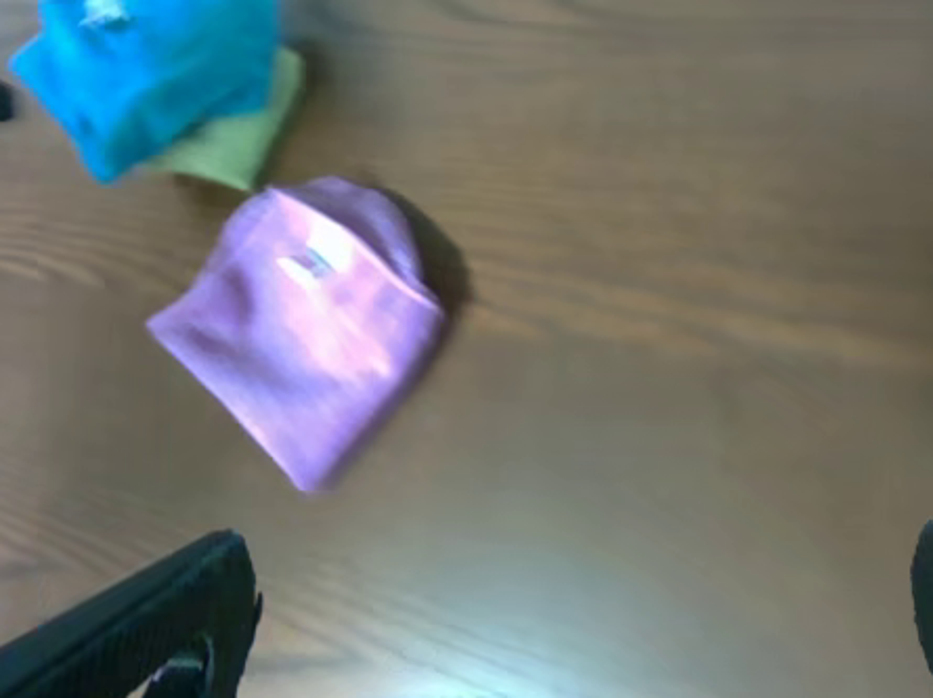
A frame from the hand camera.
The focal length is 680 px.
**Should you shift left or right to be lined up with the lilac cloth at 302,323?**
left

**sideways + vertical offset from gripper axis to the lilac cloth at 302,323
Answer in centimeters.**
left 15.1 and down 8.5

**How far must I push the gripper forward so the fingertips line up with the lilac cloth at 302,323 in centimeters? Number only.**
27.4

